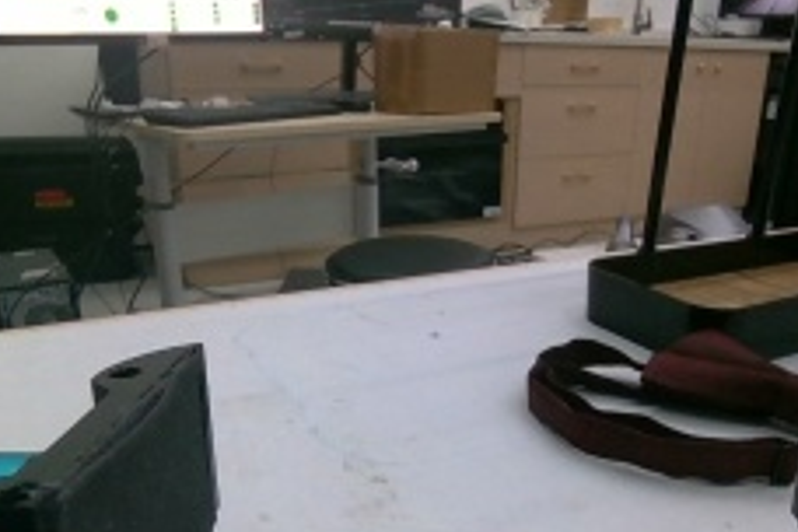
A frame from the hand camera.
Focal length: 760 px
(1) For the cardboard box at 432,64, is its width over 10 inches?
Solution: no
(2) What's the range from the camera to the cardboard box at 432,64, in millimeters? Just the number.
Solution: 1611
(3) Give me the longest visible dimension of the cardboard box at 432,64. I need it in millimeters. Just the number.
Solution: 263
